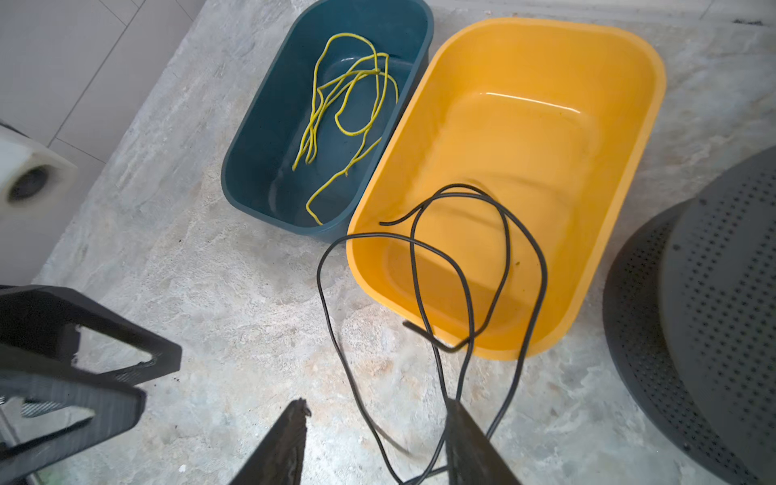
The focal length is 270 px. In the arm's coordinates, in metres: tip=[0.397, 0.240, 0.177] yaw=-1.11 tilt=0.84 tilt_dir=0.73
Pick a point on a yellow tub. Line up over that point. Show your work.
Yellow tub: at (546, 126)
Going straight down, the gripper lands at: (422, 382)
Error right in the image ≈ 0.133 m
Error up in the image ≈ 0.211 m
Image right, in the arm's axes = (cos(yaw), sin(yaw)) = (cos(-1.11), sin(-1.11)) = (0.445, -0.896)
Image up, in the arm's axes = (-sin(yaw), cos(yaw)) = (0.896, 0.445)
Move = error right × image right + error up × image up = 0.133 × (0.445, -0.896) + 0.211 × (0.896, 0.445) = (0.248, -0.025) m
New position = tip + move = (0.397, 0.240) + (0.248, -0.025) = (0.645, 0.215) m
Length of the move = √(0.248² + (-0.025)²) = 0.249 m
Lined up to begin with (within 0.02 m)? 0.249 ≥ 0.02, so no
